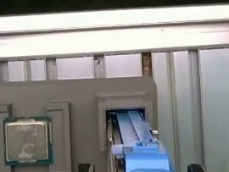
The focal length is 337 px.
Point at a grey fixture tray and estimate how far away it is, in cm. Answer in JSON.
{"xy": [24, 94], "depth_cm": 26.8}
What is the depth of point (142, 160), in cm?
12.7
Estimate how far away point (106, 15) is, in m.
0.280
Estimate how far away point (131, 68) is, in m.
0.281
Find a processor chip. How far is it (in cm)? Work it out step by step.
Location: (29, 140)
Edges: (27, 117), (29, 165)
Apparent span = √((29 - 27)² + (165 - 117)²) = 48 px
True span ≈ 3.7 cm
Distance from the camera = focal length × true span / apparent span = 337 × 3.7 / 48 = 26.0 cm
